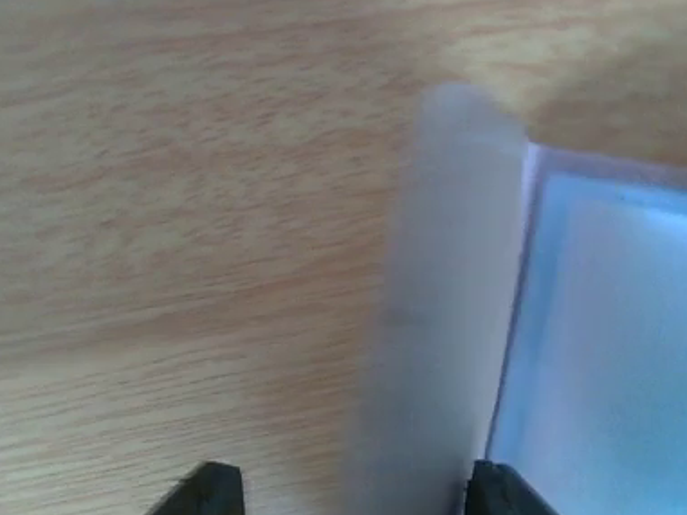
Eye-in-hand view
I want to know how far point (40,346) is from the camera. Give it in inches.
Depth: 4.8 in.

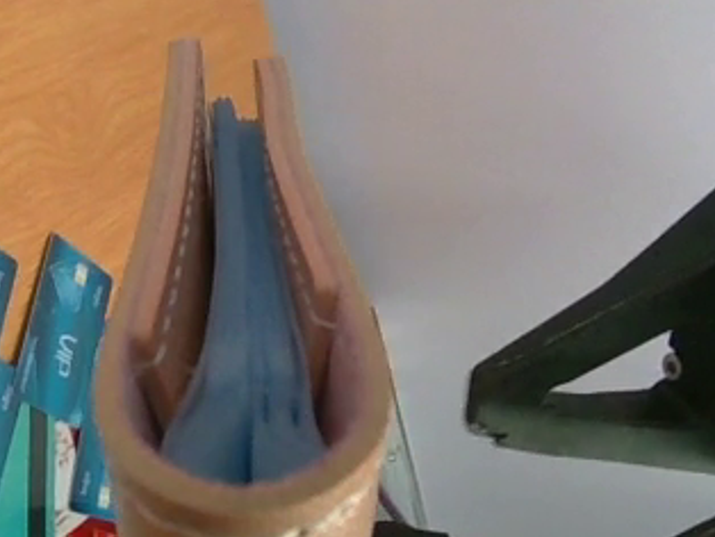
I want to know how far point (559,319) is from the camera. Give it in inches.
Depth: 7.0 in.

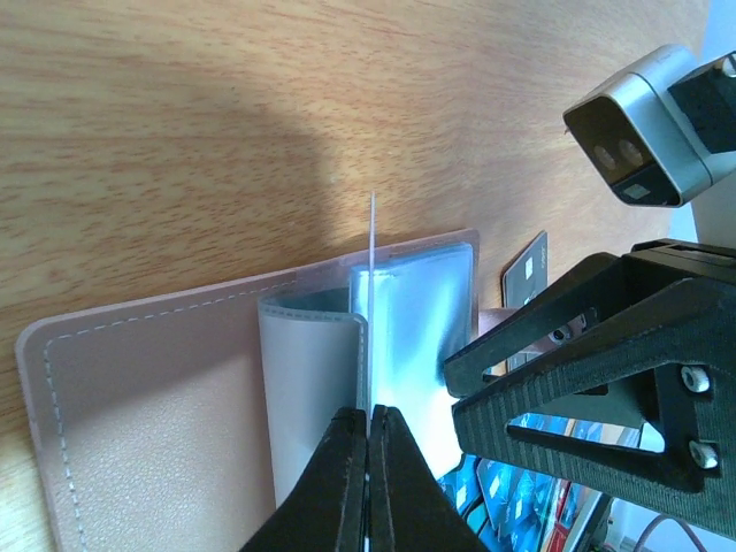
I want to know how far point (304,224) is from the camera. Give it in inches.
Depth: 4.8 in.

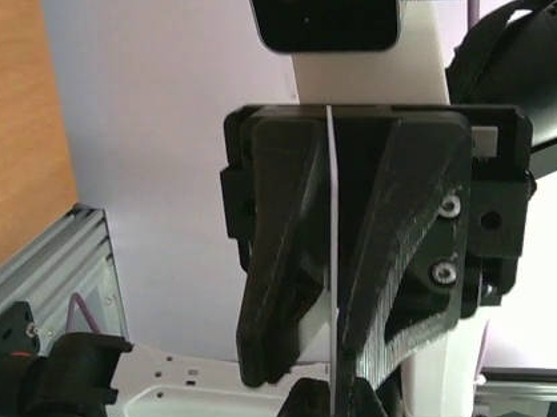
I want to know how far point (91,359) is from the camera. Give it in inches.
Depth: 18.6 in.

